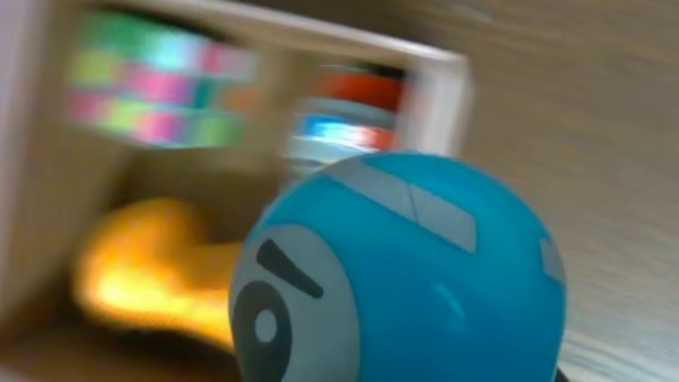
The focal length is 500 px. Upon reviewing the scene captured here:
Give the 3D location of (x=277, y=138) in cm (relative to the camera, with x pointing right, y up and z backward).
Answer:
(-3.5, 3.1, -29.6)

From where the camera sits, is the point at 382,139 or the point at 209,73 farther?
the point at 209,73

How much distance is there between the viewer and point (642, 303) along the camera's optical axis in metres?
0.248

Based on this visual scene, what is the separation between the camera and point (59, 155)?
25.3 cm

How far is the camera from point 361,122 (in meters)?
0.222

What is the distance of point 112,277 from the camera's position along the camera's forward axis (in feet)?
0.850

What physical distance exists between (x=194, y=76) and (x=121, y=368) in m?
0.150

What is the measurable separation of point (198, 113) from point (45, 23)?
0.073m

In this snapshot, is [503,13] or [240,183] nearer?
[503,13]

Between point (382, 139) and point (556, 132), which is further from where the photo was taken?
point (556, 132)

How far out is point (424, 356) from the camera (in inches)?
2.40

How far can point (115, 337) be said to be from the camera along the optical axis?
0.287 meters

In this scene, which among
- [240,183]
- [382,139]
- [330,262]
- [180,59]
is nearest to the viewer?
[330,262]

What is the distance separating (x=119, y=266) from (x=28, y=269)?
0.137ft

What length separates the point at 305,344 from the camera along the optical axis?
0.212 feet

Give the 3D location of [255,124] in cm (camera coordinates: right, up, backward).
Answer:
(-4.7, 3.9, -29.6)

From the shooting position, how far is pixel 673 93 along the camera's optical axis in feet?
0.774

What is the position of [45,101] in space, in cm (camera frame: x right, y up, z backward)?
(-13.1, 4.1, -23.7)

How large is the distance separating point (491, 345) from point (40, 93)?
0.237 metres

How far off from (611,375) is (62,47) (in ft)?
1.029

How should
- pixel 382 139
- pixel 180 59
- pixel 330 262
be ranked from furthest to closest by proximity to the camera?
pixel 180 59 > pixel 382 139 > pixel 330 262

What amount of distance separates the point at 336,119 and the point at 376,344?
17.3cm

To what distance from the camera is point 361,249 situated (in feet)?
0.212
